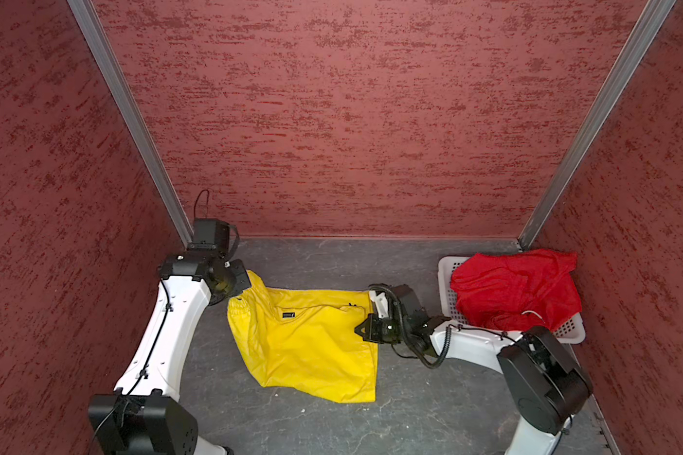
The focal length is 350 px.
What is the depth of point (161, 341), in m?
0.464
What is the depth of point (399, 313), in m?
0.746
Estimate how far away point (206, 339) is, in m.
0.997
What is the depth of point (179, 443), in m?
0.434
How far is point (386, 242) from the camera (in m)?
1.247
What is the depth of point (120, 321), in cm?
89.6
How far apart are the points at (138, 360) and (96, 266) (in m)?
0.485
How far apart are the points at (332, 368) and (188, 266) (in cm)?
50.9
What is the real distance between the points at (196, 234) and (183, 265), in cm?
9.1
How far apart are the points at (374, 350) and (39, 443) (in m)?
0.728
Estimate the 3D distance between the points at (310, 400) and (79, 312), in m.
0.552
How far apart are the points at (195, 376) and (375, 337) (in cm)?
48.3
